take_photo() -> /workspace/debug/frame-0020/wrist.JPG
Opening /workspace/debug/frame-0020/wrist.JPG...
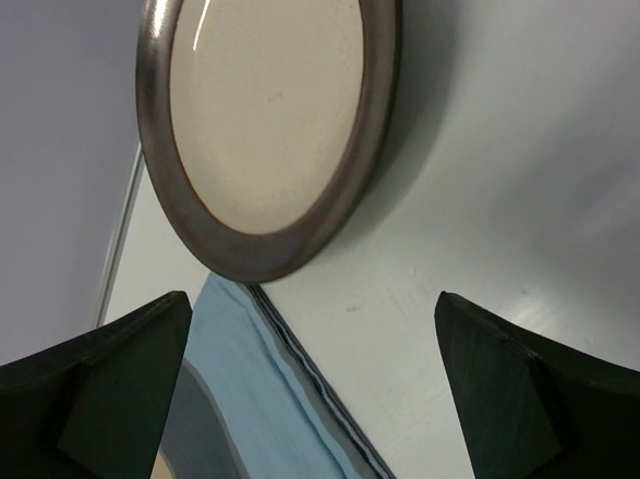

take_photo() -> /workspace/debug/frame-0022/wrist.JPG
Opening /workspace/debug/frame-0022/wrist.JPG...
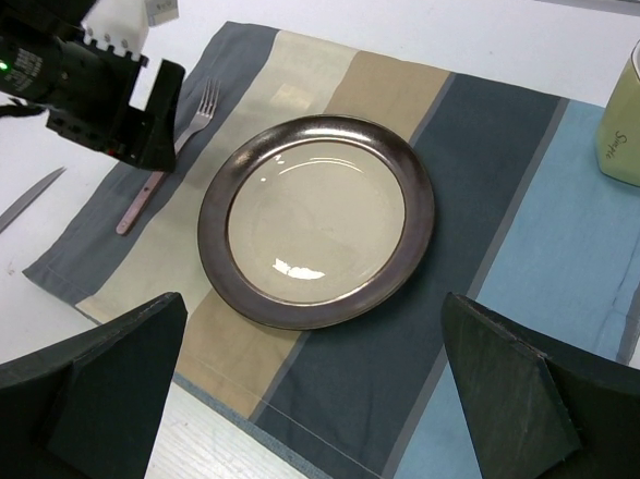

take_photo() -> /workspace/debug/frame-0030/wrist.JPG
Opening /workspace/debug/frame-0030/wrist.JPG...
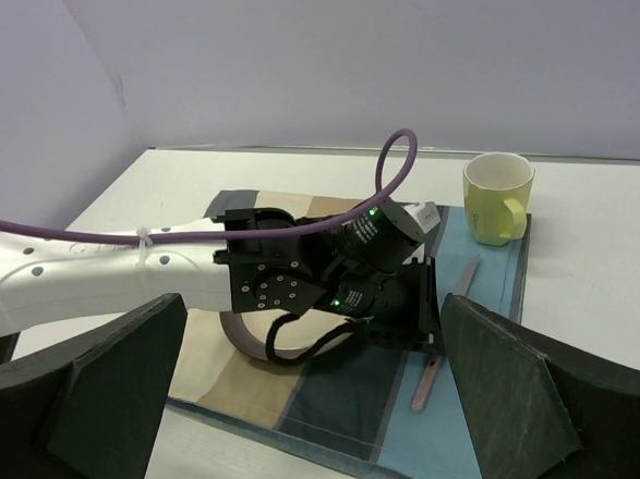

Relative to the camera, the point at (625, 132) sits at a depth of 26 inches.
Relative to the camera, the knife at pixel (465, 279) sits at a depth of 22 inches.
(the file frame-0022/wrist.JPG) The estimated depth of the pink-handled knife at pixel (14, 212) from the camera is 20 inches.
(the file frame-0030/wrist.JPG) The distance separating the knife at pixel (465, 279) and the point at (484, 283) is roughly 1 inch.
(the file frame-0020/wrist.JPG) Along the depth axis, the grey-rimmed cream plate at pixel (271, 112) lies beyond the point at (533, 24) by 4 inches.
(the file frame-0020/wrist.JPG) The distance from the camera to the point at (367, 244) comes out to 9 inches.
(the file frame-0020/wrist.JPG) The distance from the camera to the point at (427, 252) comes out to 8 inches.
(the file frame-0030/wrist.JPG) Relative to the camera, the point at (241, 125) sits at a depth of 37 inches.
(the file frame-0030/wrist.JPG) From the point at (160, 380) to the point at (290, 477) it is 15 inches.
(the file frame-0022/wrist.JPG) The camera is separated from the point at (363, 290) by 14 inches.
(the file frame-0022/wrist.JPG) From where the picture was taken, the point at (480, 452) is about 4 inches away.
